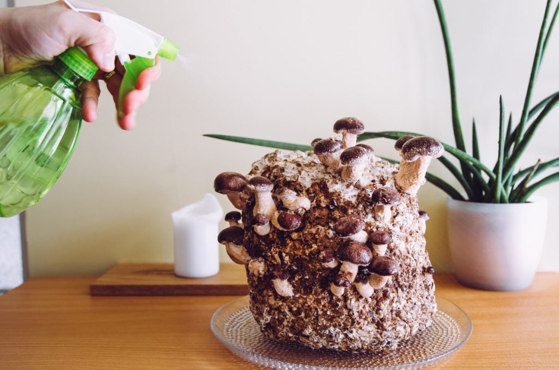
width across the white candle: 61 millimeters
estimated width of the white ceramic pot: 128 millimeters
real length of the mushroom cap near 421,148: 43 millimeters
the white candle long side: 119 millimeters
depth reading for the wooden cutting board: 999 millimeters
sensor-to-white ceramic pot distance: 958 millimeters
